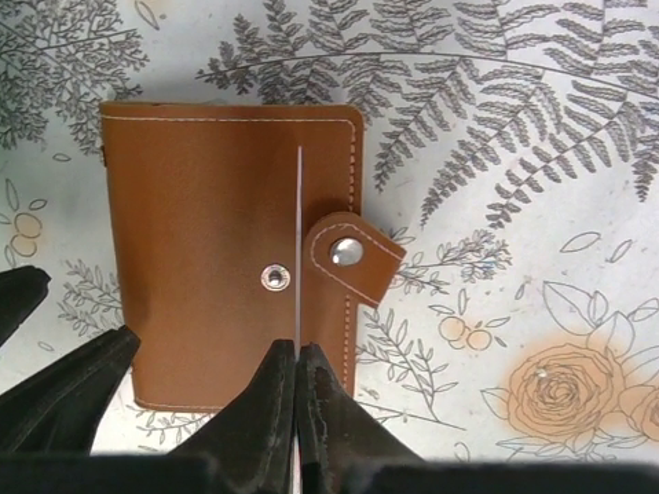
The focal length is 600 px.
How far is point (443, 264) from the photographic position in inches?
7.82

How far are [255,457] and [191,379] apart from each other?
0.13 metres

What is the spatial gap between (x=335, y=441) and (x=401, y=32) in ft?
0.42

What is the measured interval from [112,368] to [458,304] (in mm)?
114

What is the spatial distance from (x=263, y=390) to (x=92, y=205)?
119mm

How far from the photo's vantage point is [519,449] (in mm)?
223

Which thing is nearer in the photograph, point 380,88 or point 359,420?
point 359,420

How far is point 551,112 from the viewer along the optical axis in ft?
0.59

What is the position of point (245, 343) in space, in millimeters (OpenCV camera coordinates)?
(-28, 32, 193)

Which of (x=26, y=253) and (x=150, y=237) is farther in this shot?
(x=26, y=253)

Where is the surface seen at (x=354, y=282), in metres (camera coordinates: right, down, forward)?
(0.007, 0.011, 0.181)

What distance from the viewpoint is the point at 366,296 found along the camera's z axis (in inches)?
7.29

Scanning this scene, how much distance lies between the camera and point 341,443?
8.1 cm

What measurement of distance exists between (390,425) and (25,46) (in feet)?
0.58

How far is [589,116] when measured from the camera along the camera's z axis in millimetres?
181

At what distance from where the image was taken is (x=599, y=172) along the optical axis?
18.6cm

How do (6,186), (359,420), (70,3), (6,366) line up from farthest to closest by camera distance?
1. (6,366)
2. (6,186)
3. (70,3)
4. (359,420)

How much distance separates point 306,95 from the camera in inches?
7.14

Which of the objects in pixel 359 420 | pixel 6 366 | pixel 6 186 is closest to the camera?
pixel 359 420

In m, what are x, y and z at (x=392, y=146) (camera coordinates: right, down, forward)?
(0.019, -0.030, 0.186)

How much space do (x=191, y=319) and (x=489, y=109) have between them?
11.3cm

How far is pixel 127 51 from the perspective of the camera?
17.8cm

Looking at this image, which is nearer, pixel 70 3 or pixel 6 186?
pixel 70 3
